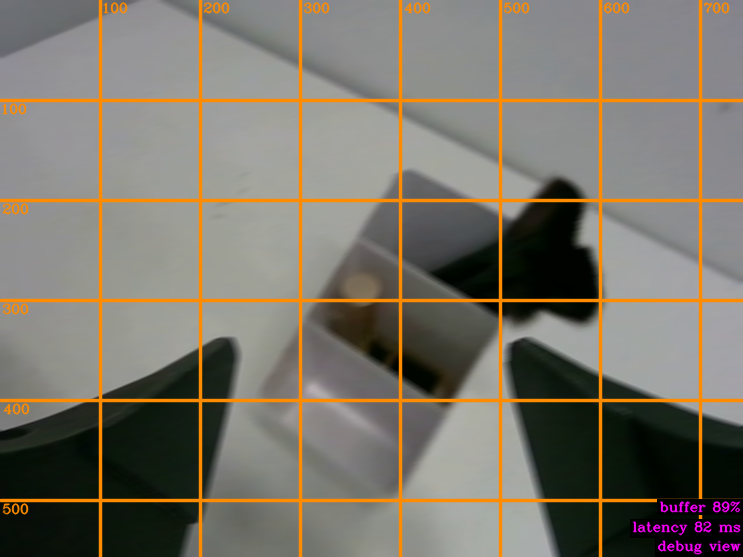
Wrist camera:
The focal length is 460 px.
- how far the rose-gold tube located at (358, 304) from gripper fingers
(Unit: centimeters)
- 10.9 cm.
